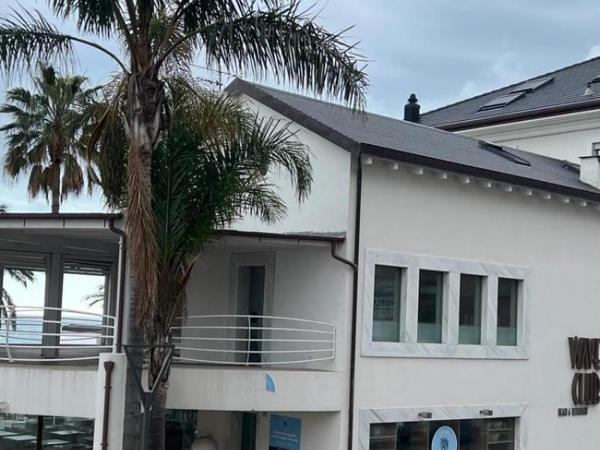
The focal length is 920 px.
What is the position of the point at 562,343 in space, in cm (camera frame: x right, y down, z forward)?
(606, 274, 2127)

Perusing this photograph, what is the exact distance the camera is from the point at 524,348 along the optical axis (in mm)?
20302

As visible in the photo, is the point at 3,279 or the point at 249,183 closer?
the point at 249,183

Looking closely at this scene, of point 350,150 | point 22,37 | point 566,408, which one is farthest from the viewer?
point 566,408

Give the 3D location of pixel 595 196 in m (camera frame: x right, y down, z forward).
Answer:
(6.95, -0.66, 21.81)

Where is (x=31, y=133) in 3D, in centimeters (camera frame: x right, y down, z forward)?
(-934, -316, 3204)

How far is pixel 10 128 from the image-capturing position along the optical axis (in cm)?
3199

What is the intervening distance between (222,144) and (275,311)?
500cm

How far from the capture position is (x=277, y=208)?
18.0 meters

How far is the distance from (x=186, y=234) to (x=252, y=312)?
5.69 meters

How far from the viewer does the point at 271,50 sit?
45.1ft

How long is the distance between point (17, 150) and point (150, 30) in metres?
19.6

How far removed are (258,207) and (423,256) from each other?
3497 mm

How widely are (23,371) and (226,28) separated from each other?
247 inches

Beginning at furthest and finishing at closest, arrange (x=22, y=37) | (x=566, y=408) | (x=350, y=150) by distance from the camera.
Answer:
(x=566, y=408) → (x=350, y=150) → (x=22, y=37)

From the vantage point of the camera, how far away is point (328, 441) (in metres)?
16.6

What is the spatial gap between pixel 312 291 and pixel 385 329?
164 centimetres

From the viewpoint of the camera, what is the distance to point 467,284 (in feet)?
63.7

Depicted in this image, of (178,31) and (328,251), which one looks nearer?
(178,31)

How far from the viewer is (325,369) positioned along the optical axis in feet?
55.1

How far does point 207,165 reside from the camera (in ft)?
45.8

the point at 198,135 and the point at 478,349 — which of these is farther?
the point at 478,349

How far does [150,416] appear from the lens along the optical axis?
1380 centimetres
